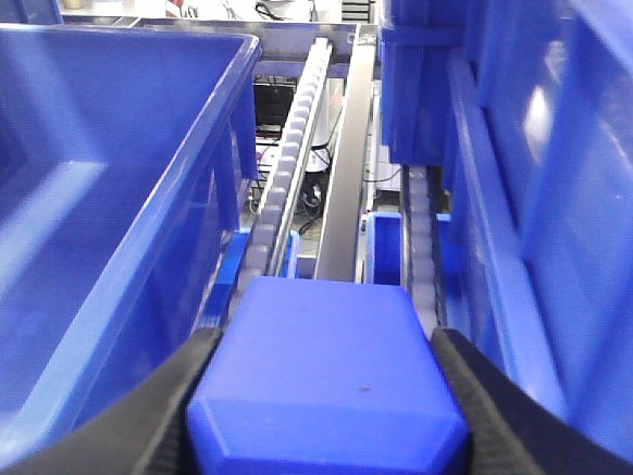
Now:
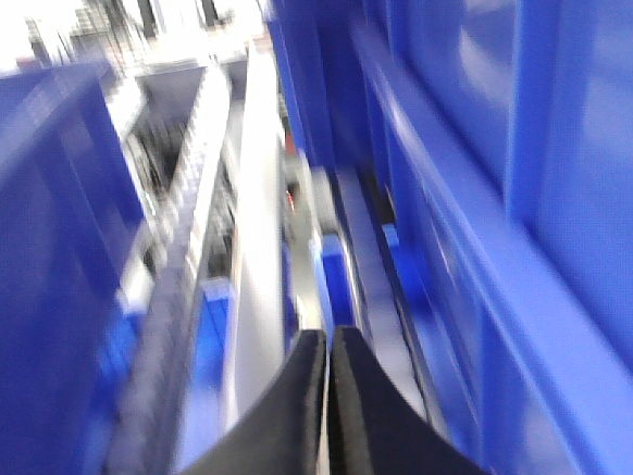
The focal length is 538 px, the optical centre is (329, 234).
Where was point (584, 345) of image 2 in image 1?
[532, 329]
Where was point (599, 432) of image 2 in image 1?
[524, 367]
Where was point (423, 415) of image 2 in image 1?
hidden
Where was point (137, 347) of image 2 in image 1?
[242, 269]
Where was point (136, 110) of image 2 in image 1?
hidden
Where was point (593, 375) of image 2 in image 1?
[530, 343]
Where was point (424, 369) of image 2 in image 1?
hidden
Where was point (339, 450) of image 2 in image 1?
on the gripper
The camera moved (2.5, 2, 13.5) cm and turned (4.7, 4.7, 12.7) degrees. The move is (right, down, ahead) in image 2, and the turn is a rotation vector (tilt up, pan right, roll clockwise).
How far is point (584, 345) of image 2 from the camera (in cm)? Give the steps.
In image 1: (532, 329)
Lens distortion: small
Without the rotation = (532, 329) rotated by (-4.7, -4.7, -12.7) degrees = (506, 330)
Parallax in x = 506 - 584 = -78 px
Pixels from centre = 506 - 329 = 177 px
Depth = (focal length * move right - pixels from centre * move ahead) / parallax = (538 * 2.5 - 177 * 13.5) / (-78) = (1345 - 2389.5) / (-78) = -1044.5 / (-78) = 13.4 cm
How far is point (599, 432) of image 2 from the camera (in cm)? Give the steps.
In image 1: (524, 367)
Lens distortion: small
Without the rotation = (524, 367) rotated by (-4.7, -4.7, -12.7) degrees = (508, 369)
Parallax in x = 508 - 599 = -91 px
Pixels from centre = 508 - 329 = 179 px
Depth = (focal length * move right - pixels from centre * move ahead) / parallax = (538 * 2.5 - 179 * 13.5) / (-91) = (1345 - 2416.5) / (-91) = -1071.5 / (-91) = 11.8 cm
